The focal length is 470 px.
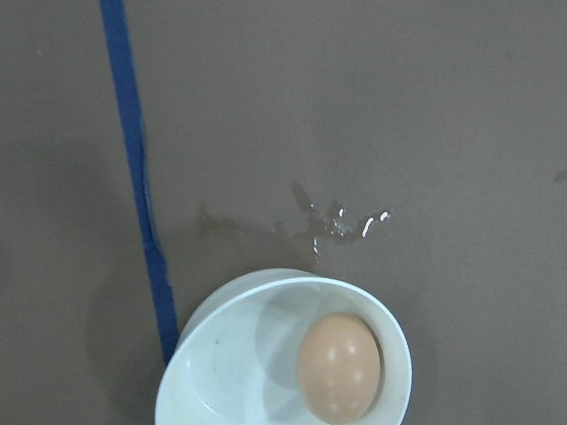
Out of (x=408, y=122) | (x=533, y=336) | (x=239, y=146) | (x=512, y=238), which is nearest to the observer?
(x=239, y=146)

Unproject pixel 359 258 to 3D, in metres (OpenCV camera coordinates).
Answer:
(0.042, 0.025, 0.262)

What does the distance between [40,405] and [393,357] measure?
17.6cm

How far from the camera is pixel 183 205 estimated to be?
228 mm

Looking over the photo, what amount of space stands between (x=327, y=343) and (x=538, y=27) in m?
0.205

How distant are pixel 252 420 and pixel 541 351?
0.649 feet

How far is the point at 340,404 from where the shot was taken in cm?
22.9

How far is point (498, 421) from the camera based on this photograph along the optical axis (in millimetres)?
319

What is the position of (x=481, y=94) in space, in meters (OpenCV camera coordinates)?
(0.108, -0.064, 0.260)

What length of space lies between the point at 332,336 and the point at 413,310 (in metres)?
0.071

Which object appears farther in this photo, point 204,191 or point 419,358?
point 419,358

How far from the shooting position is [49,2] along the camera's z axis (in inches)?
7.64

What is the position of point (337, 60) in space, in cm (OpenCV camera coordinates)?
(2.7, -7.5, 23.4)

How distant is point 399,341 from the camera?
22.5cm

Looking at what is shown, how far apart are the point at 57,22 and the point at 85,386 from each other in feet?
0.563

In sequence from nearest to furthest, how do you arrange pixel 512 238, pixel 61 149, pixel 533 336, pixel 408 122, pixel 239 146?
1. pixel 61 149
2. pixel 239 146
3. pixel 408 122
4. pixel 512 238
5. pixel 533 336

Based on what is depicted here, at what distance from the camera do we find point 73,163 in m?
0.211

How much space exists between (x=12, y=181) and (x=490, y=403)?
1.020 ft

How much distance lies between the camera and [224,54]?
218 mm

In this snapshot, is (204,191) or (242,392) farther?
(242,392)

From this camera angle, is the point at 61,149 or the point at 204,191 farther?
the point at 204,191

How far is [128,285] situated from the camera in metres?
0.229

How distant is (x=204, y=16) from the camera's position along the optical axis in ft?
0.697
